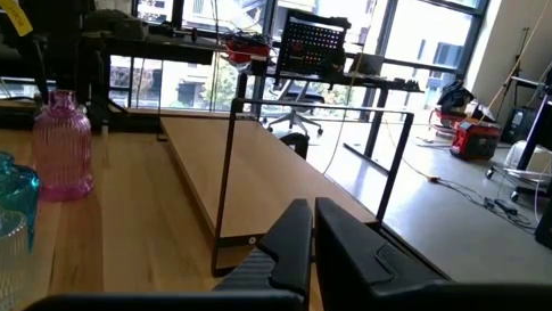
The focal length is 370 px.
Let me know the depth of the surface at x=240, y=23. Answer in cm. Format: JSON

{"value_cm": 356.1}

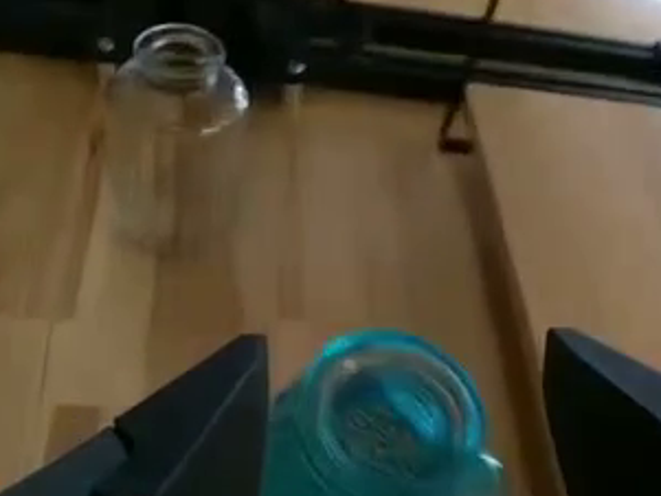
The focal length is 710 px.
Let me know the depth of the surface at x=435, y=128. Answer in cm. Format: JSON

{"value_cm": 44.4}

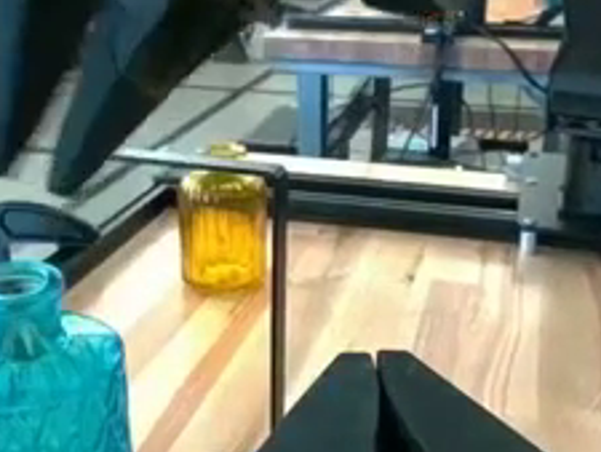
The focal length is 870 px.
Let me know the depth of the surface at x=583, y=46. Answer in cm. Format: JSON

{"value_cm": 60.1}

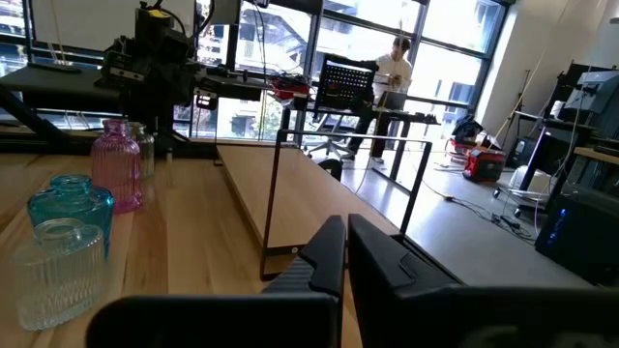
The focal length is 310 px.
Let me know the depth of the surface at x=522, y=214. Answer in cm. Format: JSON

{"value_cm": 323.8}

